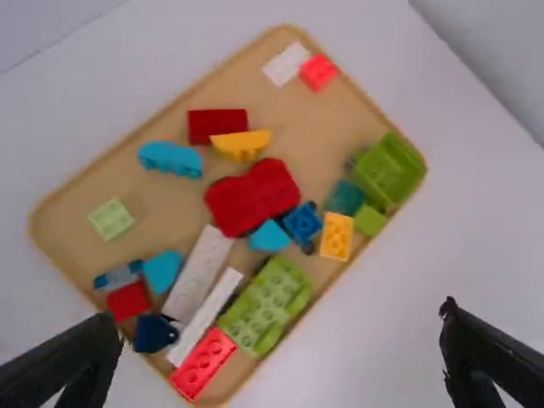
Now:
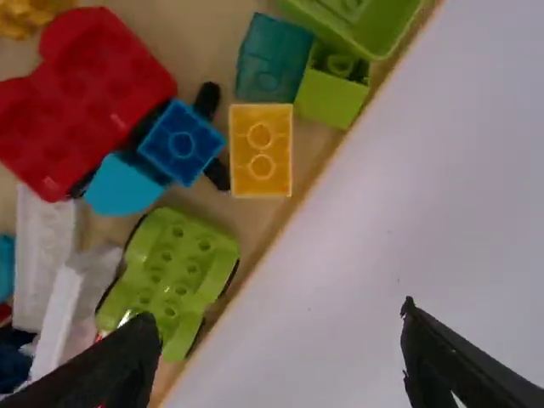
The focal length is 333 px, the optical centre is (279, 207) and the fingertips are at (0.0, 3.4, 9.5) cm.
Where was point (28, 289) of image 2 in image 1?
[183, 288]
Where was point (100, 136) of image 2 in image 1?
[265, 210]
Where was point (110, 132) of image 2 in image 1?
[270, 210]
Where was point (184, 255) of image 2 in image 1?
[285, 283]
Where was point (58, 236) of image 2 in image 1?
[213, 259]
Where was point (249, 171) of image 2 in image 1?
[329, 245]
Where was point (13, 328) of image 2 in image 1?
[161, 312]
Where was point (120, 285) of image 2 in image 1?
[243, 295]
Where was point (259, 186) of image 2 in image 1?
[332, 253]
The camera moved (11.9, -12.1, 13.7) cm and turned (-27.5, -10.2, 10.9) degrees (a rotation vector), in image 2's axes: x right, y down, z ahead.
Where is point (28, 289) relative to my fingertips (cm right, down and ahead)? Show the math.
Same point in image 1: (183, 288)
Lens distortion: small
With the camera's turn undone = (183, 288) rotated by (27.5, 10.2, -10.9) degrees = (247, 136)
Parallax in x = 247 - 28 = 219 px
Pixels from centre = 247 - 279 = -32 px
Depth = (focal length * move right - pixels from centre * move ahead) / parallax = (333 * 11.9 - (-32) * 13.7) / 219 = (3962.7 - (-438.4)) / 219 = 4401.1 / 219 = 20.1 cm
Right of the camera: about -15.4 cm
Down from the camera: about 5.0 cm
From the fingertips = (right, down, depth) - fingertips = (-15.4, 5.0, 20.1) - (0.0, 3.4, 9.5) = (-15.4, 1.6, 10.6) cm
Would closing now pinch that exact spot? no
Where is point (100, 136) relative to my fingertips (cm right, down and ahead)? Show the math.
Same point in image 1: (265, 210)
Lens distortion: small
With the camera's turn undone = (265, 210) rotated by (27.5, 10.2, -10.9) degrees = (311, 34)
Parallax in x = 311 - 100 = 211 px
Pixels from centre = 311 - 279 = 32 px
Depth = (focal length * move right - pixels from centre * move ahead) / parallax = (333 * 11.9 - 32 * 13.7) / 211 = (3962.7 - 438.4) / 211 = 3524.3 / 211 = 16.7 cm
Right of the camera = (x - centre x) * depth / focal length = (100 - 279) * 16.7 / 333 = -9.0 cm
Down from the camera = (y - centre y) * depth / focal length = (136 - 207) * 16.7 / 333 = -3.6 cm
From the fingertips = (right, down, depth) - fingertips = (-9.0, -3.6, 16.7) - (0.0, 3.4, 9.5) = (-9.0, -7.0, 7.2) cm
Would closing now pinch that exact spot? no
